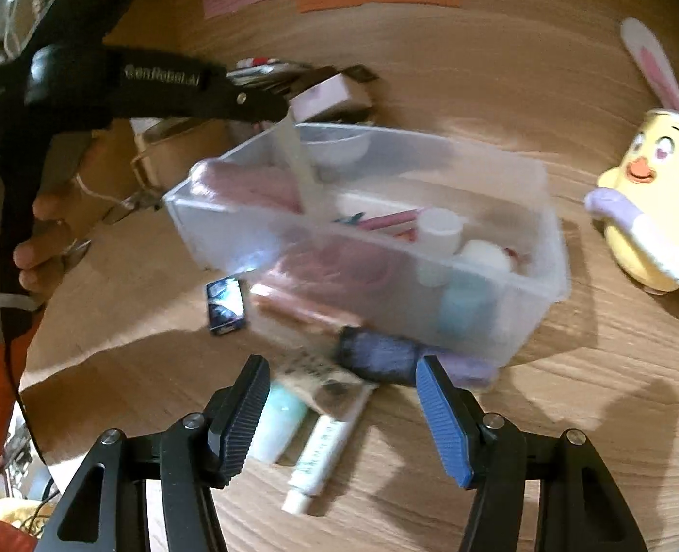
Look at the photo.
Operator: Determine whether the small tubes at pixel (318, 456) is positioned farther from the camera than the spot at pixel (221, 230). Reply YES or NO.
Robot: NO
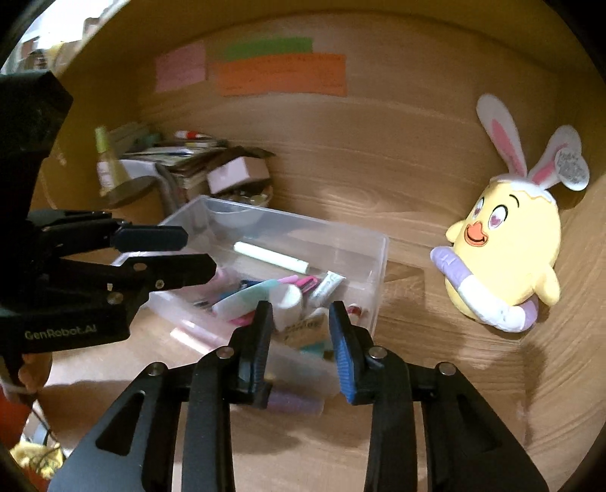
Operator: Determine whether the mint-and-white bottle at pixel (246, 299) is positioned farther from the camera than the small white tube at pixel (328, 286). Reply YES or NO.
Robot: NO
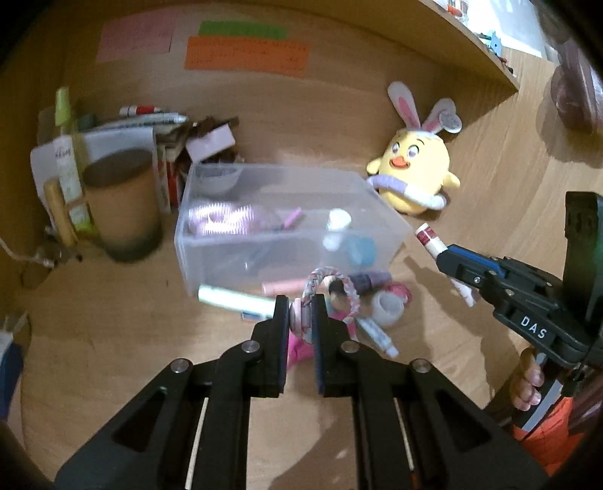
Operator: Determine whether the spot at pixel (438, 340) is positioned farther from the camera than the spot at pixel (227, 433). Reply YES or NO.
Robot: YES
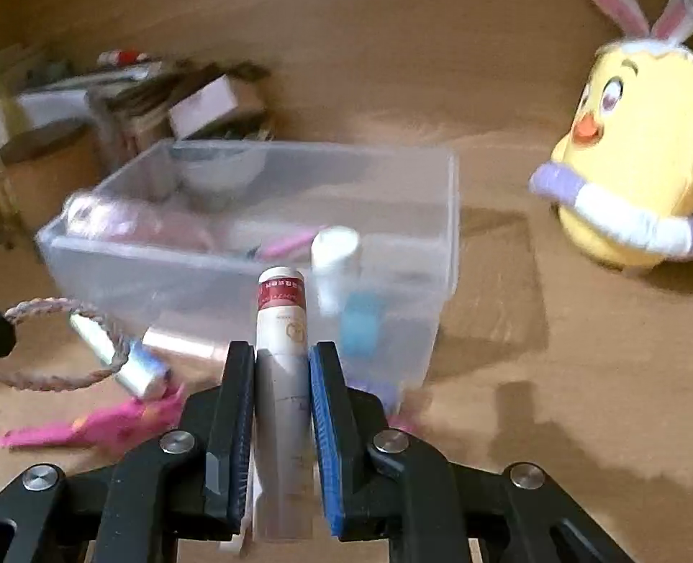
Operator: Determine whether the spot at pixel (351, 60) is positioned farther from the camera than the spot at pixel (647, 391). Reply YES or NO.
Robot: YES
